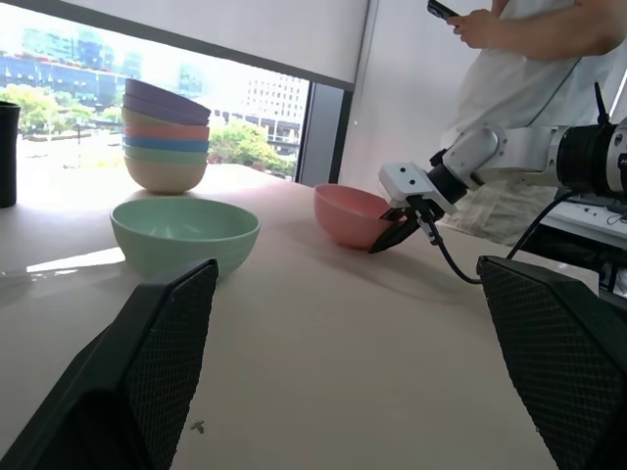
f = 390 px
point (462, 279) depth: 16.5 in
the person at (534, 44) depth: 32.6 in
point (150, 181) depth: 23.9 in
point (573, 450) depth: 2.6 in
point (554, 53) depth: 32.2 in
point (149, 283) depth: 3.1 in
